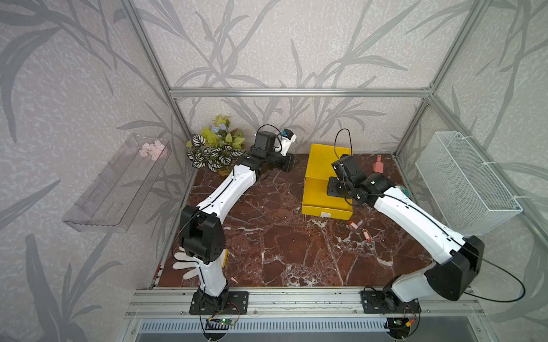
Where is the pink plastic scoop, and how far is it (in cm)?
(378, 166), 115.1 cm
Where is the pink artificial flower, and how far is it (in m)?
(154, 150), 0.782 m
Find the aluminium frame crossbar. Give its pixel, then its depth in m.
(175, 93), 0.952 m
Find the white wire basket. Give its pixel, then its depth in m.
(485, 205), 0.589 m
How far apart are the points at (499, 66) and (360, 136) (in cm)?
60.5
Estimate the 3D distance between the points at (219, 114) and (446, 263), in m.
1.05
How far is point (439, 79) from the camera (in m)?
0.90
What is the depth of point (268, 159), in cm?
70.4
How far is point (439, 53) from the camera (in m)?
0.85
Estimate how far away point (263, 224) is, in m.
0.95
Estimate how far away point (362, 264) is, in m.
0.84
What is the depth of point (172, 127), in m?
1.02
